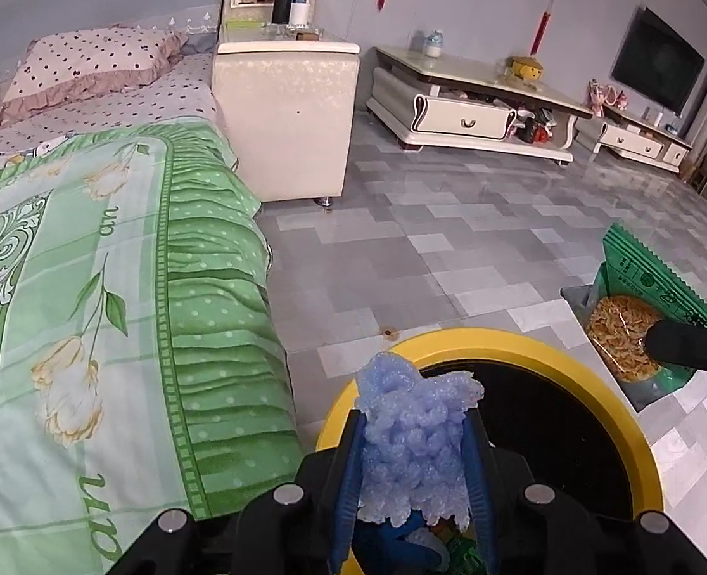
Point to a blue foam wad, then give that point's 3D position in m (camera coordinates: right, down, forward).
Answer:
[414, 443], at (0.018, 0.049, 0.114)

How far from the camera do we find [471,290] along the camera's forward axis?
1199 millimetres

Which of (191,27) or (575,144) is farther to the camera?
(575,144)

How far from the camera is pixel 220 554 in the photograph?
0.216ft

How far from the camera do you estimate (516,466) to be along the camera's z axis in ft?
0.276

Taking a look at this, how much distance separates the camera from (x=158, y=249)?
38.4 cm

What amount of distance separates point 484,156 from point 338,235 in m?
1.276

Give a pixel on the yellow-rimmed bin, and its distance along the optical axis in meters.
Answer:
(645, 449), 0.232 meters

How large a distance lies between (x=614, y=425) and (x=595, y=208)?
209.4 cm

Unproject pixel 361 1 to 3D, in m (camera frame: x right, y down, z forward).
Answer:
(-0.032, -1.692, 1.852)

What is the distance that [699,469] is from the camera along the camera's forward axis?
0.732m

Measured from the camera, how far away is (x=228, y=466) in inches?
9.48

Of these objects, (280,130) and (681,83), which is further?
(681,83)

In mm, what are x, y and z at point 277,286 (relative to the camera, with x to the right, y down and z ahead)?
(-221, -6, 1111)

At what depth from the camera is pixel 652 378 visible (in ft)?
0.444

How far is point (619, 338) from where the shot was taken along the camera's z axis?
148 mm

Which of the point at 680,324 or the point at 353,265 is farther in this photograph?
the point at 353,265

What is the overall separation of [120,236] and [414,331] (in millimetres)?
803

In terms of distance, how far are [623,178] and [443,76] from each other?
195.1 centimetres
